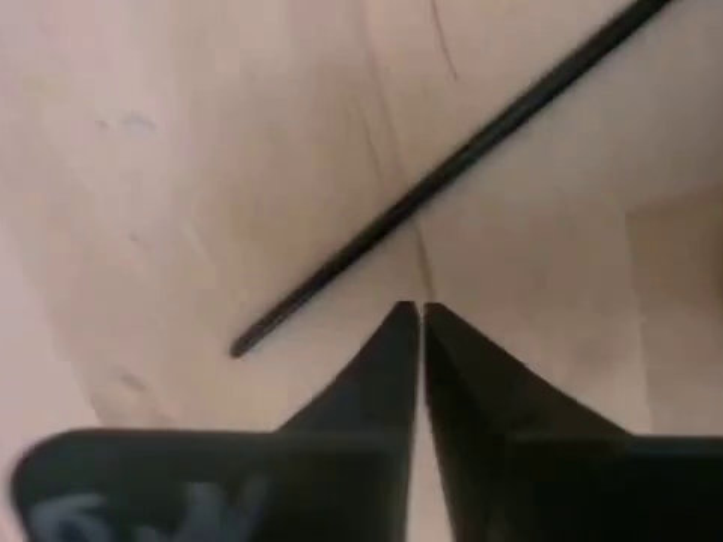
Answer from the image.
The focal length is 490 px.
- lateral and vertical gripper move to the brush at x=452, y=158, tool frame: Right by 0.6 cm / up by 4.1 cm.
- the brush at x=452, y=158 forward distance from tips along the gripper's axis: 1.7 cm.
